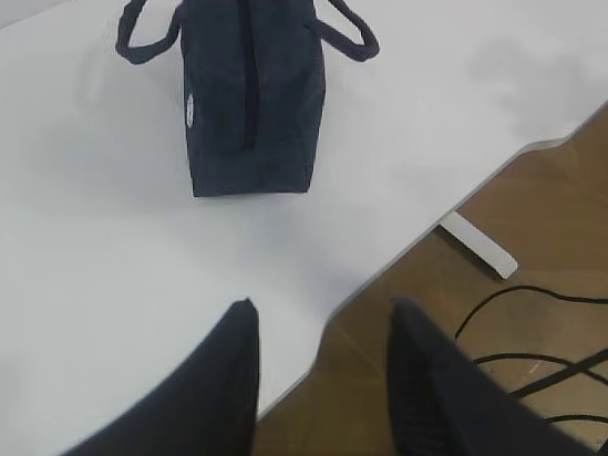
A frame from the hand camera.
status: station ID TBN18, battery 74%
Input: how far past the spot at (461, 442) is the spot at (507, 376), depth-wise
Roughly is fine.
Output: approximately 1142 mm
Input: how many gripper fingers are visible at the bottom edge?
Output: two
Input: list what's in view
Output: dark fabric item with straps, white table, brown floor, black cables, white bar, gripper fingers
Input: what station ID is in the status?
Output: The station ID is TBN18.
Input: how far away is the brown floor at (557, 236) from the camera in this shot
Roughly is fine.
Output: approximately 1382 mm
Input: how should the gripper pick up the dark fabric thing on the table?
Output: Pinch a fold of the fabric or one of the side straps and lift slowly, since it's soft and may flop.
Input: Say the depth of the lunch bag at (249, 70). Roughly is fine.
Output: approximately 443 mm
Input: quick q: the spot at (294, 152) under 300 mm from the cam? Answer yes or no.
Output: no
